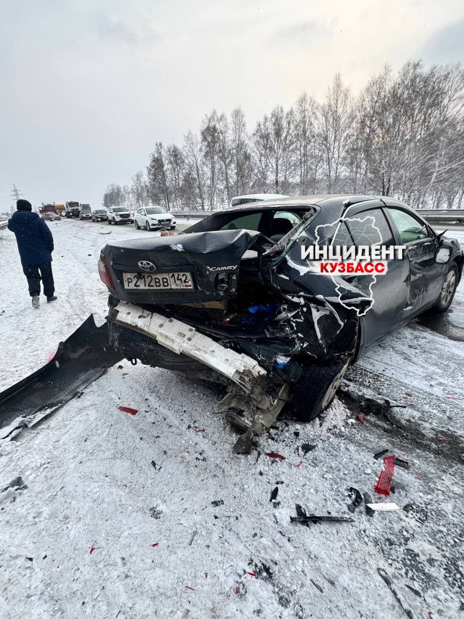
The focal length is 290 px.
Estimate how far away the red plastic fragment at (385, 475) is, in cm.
179.1
